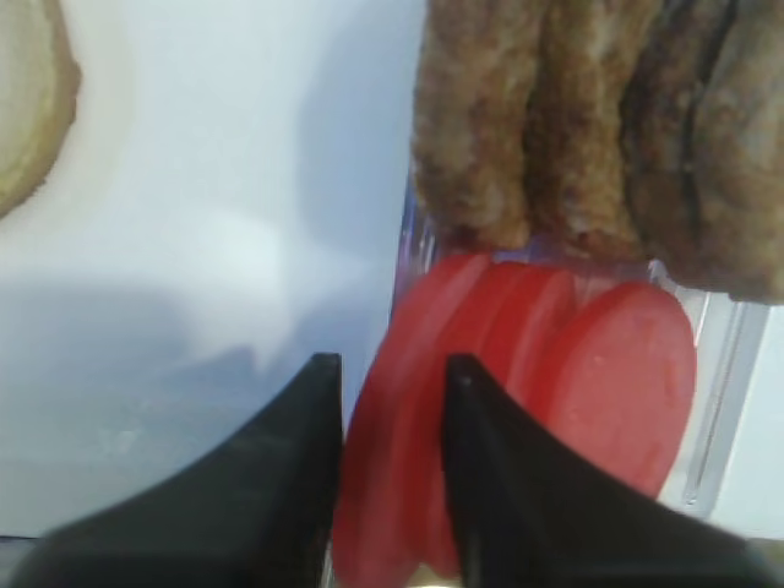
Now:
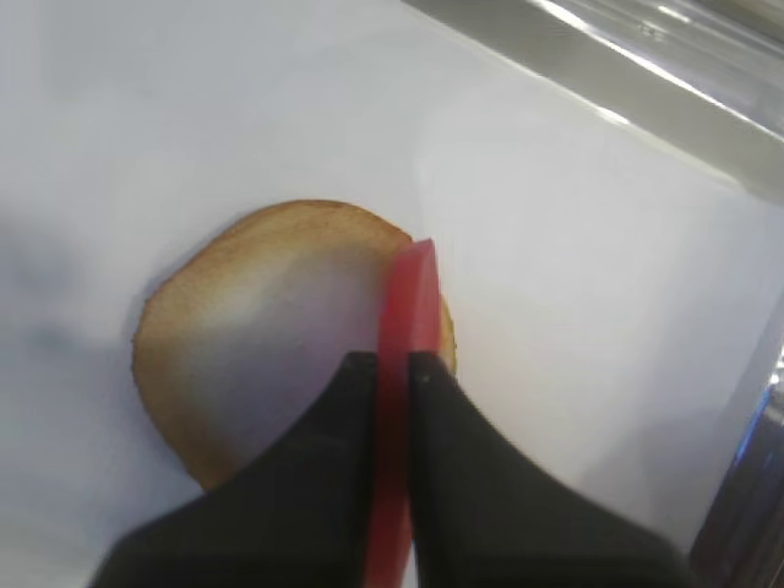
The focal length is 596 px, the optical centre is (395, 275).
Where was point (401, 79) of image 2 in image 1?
out of view
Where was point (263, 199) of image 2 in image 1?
out of view
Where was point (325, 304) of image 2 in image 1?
out of view
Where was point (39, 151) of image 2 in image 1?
out of view
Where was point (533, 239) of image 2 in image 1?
out of view
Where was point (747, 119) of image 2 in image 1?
out of view
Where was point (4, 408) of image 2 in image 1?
out of view
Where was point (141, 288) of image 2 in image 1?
out of view
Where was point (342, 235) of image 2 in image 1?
out of view
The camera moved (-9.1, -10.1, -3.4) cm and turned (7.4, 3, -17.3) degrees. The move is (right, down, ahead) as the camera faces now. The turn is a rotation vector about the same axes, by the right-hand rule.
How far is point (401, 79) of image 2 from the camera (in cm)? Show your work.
In image 1: out of view, so can't triangulate
Depth by eye ~ 19.4 cm
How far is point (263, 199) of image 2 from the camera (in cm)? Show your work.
In image 1: out of view, so can't triangulate
Depth by eye ~ 19.0 cm
